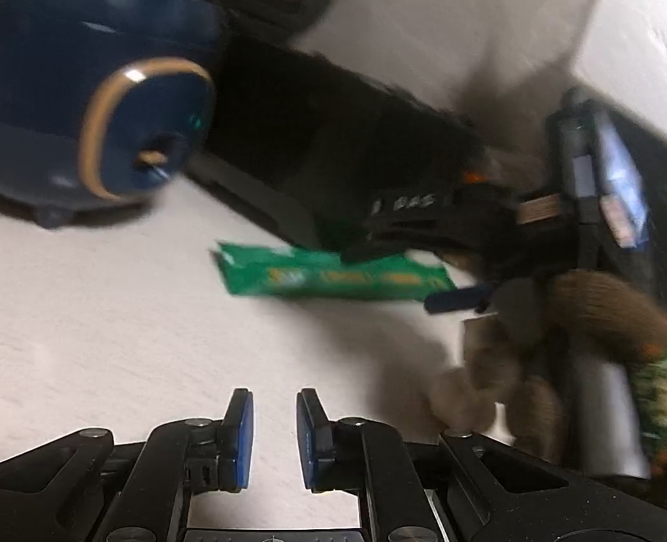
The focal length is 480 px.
**Question:** the depth at point (x=133, y=170)?
**Answer:** Around 30.1 cm

**Question:** Hey, which is nearer the camera, point (x=273, y=502) or point (x=225, y=259)?
**Answer:** Point (x=273, y=502)

**Question:** How far is point (x=359, y=39) from where the picture was taken?
**Answer:** Around 68.2 cm

**Question:** What's the camera depth reading for point (x=57, y=477)?
**Answer:** Around 6.6 cm

**Question:** how far between point (x=359, y=39) and point (x=225, y=259)
**Answer:** Around 49.5 cm

